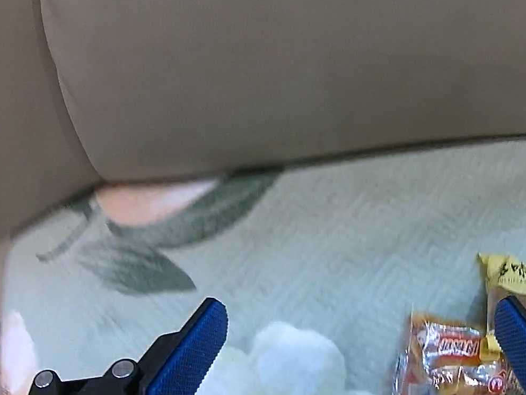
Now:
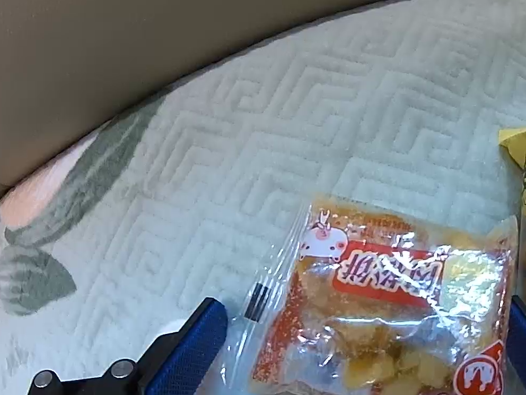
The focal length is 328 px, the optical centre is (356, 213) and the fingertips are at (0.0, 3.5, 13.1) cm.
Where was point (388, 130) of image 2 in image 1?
[415, 242]
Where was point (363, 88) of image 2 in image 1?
[406, 214]
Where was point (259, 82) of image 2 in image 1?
[346, 189]
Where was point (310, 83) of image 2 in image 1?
[377, 200]
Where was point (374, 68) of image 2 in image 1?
[415, 201]
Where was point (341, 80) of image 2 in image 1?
[395, 204]
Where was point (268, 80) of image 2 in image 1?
[351, 190]
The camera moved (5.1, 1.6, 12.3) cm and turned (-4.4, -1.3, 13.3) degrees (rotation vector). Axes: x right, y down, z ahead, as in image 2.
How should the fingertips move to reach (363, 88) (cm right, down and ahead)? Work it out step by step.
Same point in image 1: (406, 214)
Lens distortion: small
With the camera's turn undone = (406, 214) rotated by (4.4, 1.3, -13.3) degrees = (410, 176)
Shift in y = 176 − 88 = 88 px
Pixels from centre = 176 − 213 = -37 px
Depth = (focal length × move down − pixels from centre × move ahead) ÷ shift = (328 × 1.6 − (-37) × 12.3) ÷ 88 = (524.8 − (-455.1)) ÷ 88 = 979.9 ÷ 88 = 11.1 cm
Right of the camera ≈ 0.3 cm
Down from the camera ≈ -4.4 cm
Offset = (right, down, depth) − fingertips = (0.3, -4.4, 11.1) − (0.0, 3.5, 13.1) = (0.3, -7.9, -2.0) cm
Would the fingertips close on that exact spot? no
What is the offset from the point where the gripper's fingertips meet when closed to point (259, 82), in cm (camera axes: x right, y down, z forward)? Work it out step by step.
Same point in image 1: (346, 189)
Lens distortion: too large to triangulate
Estimated depth ≈ 12.2 cm
Right of the camera ≈ -3.9 cm
Down from the camera ≈ -5.3 cm
Offset = (right, down, depth) − fingertips = (-3.9, -5.3, 12.2) − (0.0, 3.5, 13.1) = (-3.9, -8.8, -0.9) cm
Would the fingertips close on that exact spot? no
